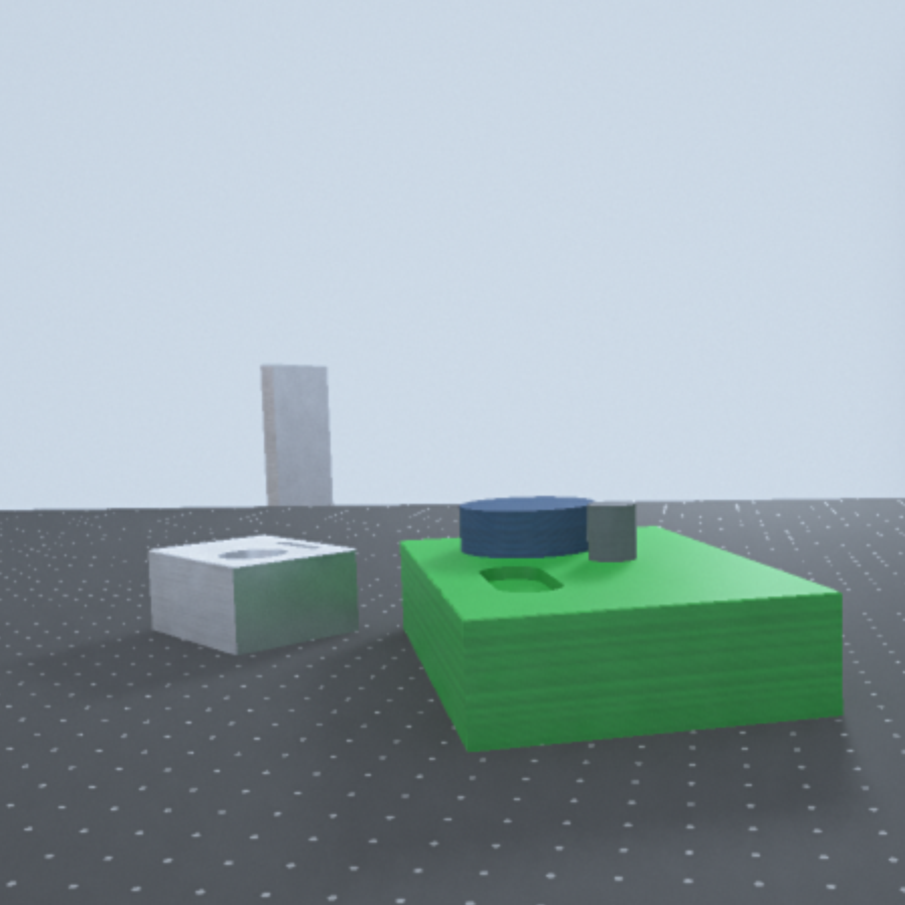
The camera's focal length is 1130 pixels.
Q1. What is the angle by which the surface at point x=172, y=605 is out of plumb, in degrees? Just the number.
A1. 0

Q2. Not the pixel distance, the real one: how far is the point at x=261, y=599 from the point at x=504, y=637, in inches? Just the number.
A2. 6.2

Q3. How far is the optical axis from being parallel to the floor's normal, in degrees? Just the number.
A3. 87

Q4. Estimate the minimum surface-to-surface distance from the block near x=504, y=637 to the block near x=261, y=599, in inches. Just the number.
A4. 0.7

